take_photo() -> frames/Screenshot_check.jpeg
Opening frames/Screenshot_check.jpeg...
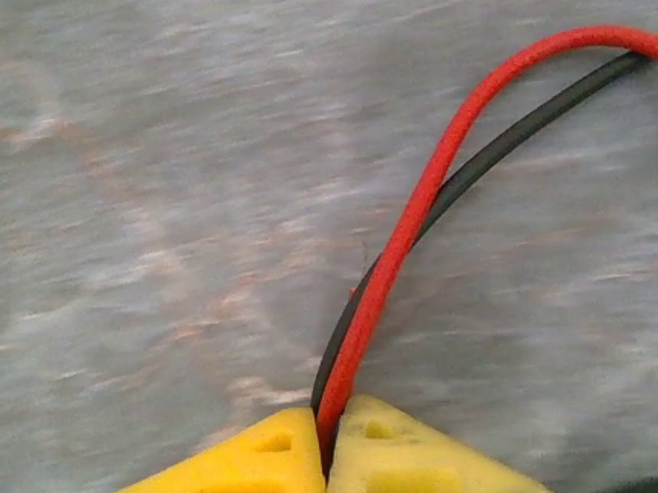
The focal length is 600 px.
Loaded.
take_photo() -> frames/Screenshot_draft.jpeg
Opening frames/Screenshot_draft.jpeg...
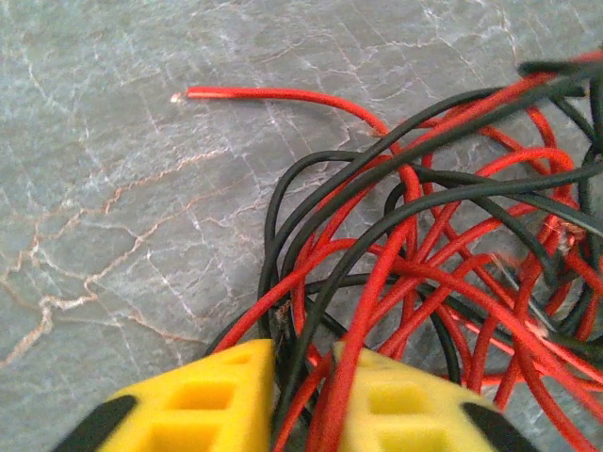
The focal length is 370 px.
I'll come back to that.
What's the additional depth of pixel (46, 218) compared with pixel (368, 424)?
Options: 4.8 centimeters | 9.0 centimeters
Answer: 4.8 centimeters
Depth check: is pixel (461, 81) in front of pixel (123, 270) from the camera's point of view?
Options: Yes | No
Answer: No
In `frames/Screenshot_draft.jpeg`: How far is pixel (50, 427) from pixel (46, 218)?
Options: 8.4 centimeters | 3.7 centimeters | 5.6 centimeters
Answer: 5.6 centimeters
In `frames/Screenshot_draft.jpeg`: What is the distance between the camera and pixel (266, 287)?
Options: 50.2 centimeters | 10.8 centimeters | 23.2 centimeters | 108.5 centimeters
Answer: 10.8 centimeters
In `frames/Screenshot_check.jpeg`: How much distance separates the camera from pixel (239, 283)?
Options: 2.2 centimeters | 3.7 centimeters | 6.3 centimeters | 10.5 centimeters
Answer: 10.5 centimeters
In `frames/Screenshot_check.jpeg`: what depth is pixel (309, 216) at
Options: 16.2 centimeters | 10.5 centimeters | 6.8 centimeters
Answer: 10.5 centimeters
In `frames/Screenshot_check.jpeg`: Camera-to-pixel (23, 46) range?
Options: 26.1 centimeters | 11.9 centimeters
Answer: 11.9 centimeters
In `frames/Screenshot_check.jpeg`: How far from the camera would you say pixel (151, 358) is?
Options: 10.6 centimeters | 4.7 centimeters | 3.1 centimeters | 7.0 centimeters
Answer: 10.6 centimeters
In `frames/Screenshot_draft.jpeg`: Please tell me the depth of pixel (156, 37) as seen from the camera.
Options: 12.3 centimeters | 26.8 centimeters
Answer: 12.3 centimeters
